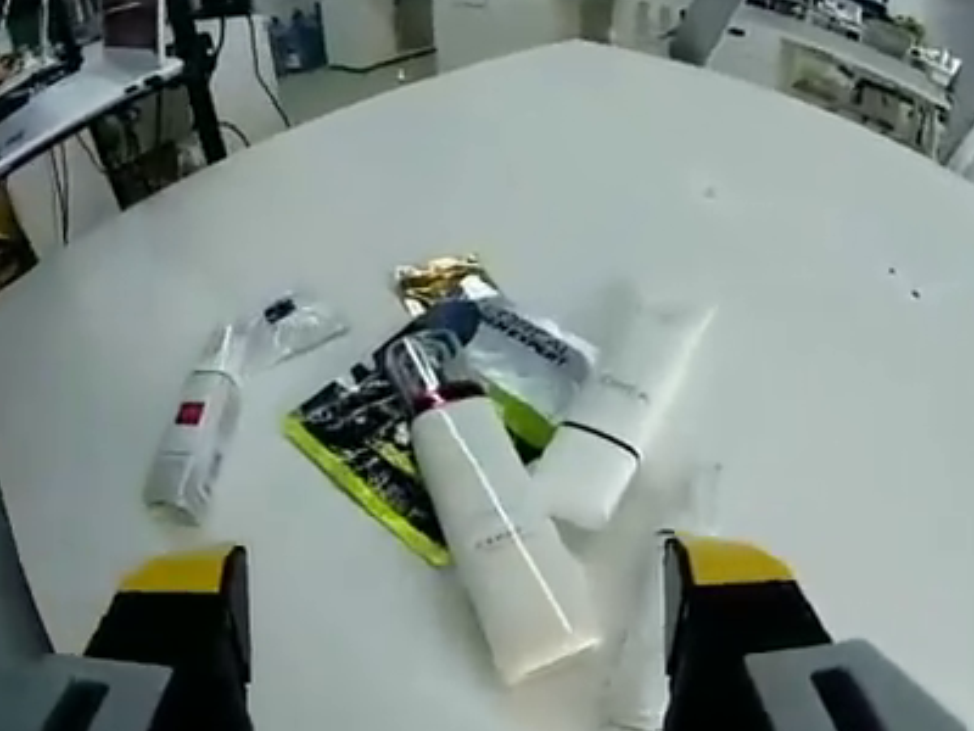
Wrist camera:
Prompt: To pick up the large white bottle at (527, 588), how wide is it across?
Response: Somewhere near 3.8cm.

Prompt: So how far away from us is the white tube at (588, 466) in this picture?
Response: Maybe 20.7cm.

